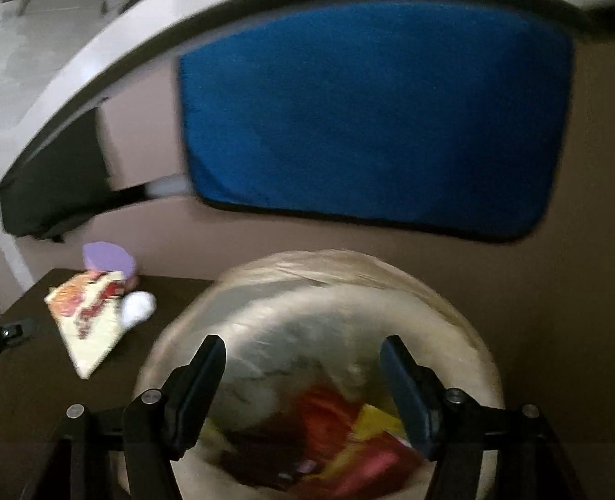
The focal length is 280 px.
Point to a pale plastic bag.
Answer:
(257, 284)

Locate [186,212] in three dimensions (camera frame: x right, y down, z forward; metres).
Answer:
(-0.142, -0.045, 0.311)

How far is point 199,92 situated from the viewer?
0.22m

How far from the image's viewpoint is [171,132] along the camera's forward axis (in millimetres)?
260

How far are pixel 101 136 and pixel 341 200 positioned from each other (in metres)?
0.32

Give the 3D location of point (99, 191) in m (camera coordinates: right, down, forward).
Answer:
(-0.289, -0.087, 0.312)

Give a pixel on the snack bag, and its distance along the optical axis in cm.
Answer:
(85, 317), 25.2 cm

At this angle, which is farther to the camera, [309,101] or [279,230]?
[279,230]

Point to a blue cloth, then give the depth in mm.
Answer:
(373, 115), 204 mm

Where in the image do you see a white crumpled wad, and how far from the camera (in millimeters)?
(136, 306), 290 millimeters

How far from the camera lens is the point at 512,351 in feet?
0.95

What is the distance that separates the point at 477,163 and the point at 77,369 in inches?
18.01

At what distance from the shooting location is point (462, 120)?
0.18 meters

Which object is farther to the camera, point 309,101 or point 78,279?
point 78,279

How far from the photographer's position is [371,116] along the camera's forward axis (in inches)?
8.06

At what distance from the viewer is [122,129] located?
0.882 ft

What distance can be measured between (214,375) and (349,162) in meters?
0.20

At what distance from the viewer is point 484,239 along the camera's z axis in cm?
23.3

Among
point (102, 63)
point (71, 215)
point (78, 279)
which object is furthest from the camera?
point (71, 215)

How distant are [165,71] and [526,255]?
41.5 centimetres

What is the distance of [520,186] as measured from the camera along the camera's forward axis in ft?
0.63
